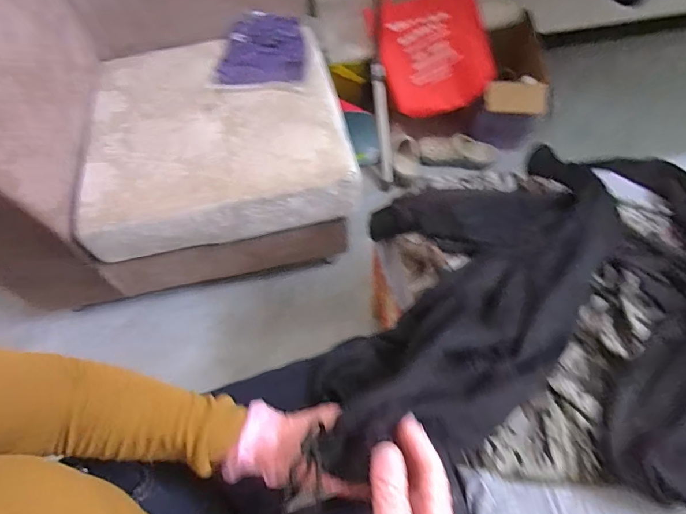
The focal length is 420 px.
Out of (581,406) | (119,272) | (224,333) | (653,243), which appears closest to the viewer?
(581,406)

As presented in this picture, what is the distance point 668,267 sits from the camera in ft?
2.11

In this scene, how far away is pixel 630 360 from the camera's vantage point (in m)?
0.60

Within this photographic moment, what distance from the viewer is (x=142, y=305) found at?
1251mm

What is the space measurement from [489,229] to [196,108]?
2.710ft

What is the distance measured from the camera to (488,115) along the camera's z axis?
4.385 ft

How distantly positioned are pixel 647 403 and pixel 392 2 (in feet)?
4.48

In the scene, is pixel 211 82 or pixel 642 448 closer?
pixel 642 448

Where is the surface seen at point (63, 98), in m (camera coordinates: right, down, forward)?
(-0.713, -0.405, 1.023)

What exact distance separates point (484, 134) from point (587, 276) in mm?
909

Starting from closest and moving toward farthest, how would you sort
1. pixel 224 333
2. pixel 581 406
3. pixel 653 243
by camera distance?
1. pixel 581 406
2. pixel 653 243
3. pixel 224 333

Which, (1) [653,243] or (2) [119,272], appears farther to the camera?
(2) [119,272]

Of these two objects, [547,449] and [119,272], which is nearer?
[547,449]

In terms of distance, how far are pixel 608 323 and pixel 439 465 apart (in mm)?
429

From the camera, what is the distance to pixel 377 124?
142.3 cm

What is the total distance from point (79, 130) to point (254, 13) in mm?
591

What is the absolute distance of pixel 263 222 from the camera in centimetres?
100.9

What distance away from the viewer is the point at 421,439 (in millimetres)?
340

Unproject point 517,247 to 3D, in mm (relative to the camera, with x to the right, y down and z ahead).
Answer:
(271, -16, 663)

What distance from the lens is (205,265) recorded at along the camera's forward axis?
111.3 centimetres

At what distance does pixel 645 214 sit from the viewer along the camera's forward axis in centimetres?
72.2

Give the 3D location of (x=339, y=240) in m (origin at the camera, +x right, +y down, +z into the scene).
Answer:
(-0.010, -0.047, 1.150)

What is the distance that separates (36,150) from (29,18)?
1.468 feet
